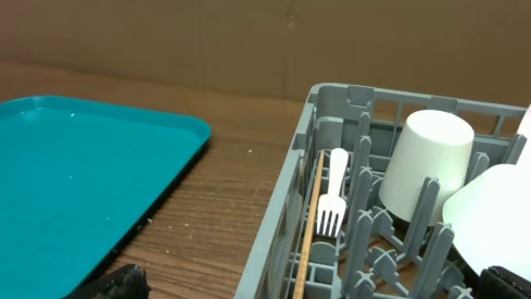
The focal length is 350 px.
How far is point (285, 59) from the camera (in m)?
0.58
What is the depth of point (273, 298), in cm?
21.0
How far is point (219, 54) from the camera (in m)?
0.60
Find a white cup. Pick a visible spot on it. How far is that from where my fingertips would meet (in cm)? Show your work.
Where the fingertips would meet: at (311, 284), depth ≈ 9.5 cm
White cup: at (431, 154), depth ≈ 28.7 cm
Forward = object depth - fingertip depth = 28.7 - 9.5 = 19.2 cm
Right of the fingertips ≈ 9.8 cm
Down from the fingertips ≈ -3.5 cm
Distance = √(forward² + right² + down²) = √(19.2² + 9.8² + (-3.5)²) = 21.8 cm
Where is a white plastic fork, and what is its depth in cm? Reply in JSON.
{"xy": [330, 204], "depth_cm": 32.3}
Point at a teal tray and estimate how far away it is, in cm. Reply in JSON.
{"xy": [77, 161], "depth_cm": 40.5}
